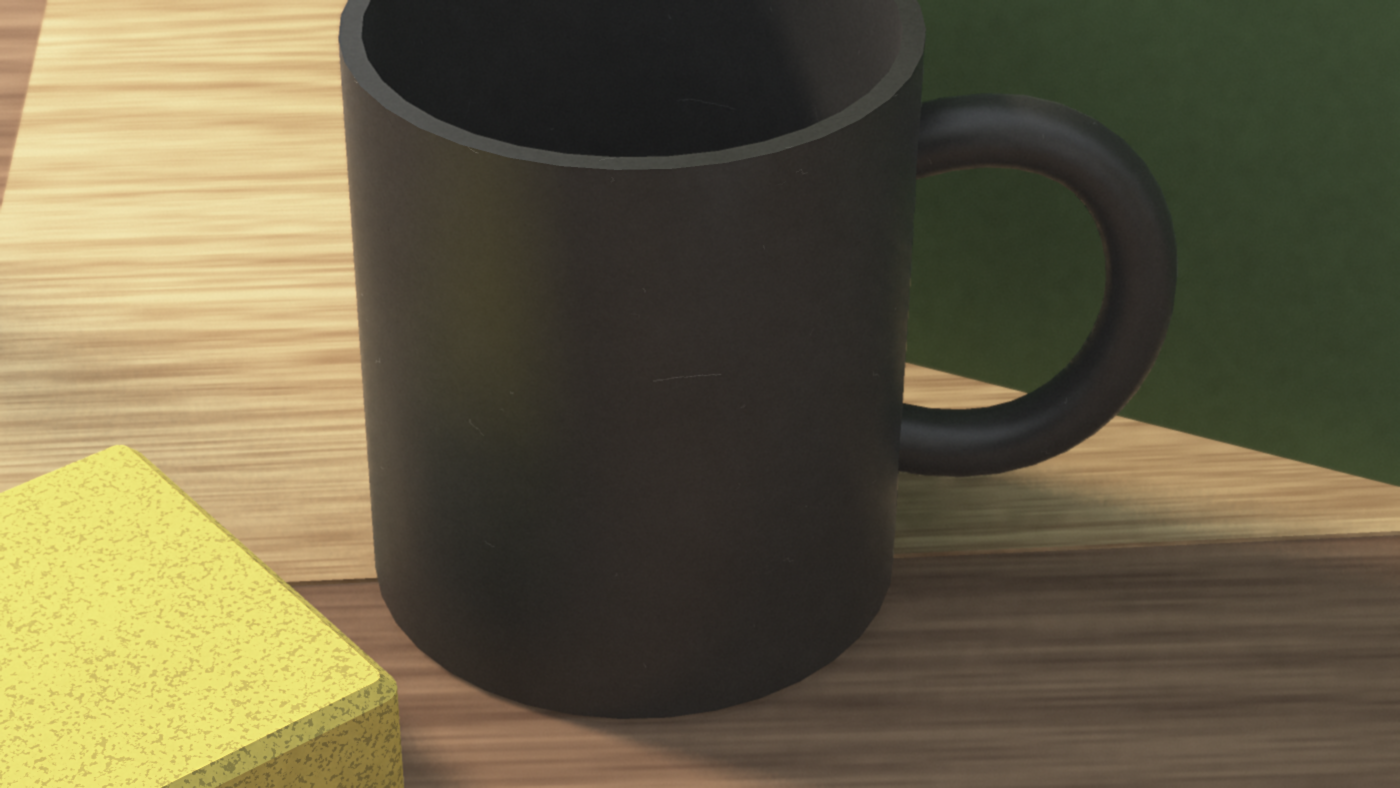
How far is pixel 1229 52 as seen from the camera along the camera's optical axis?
1.344 feet

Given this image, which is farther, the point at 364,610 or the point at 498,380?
the point at 364,610

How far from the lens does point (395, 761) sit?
355 millimetres

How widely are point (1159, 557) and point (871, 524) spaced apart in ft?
0.171

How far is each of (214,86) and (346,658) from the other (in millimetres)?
211

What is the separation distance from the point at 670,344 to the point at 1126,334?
0.072 metres

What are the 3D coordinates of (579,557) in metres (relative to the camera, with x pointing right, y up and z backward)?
(-0.016, -0.022, -0.376)

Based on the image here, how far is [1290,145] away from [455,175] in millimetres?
133

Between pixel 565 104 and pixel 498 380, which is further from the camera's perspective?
pixel 565 104

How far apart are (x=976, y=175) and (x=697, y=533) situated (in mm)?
93

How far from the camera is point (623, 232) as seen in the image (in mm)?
346

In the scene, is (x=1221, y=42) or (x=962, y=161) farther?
(x=1221, y=42)

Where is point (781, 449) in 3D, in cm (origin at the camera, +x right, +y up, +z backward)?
(1.1, -0.7, -37.2)

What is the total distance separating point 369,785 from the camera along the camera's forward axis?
35.4 cm

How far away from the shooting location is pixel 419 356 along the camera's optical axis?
14.59 inches

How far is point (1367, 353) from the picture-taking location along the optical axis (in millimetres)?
426

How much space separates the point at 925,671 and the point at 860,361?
0.169ft

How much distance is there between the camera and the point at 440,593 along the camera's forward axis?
39.1cm

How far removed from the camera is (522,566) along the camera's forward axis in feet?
1.244

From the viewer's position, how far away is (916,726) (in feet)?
1.284

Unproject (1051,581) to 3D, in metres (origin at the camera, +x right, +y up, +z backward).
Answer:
(0.052, -0.027, -0.418)
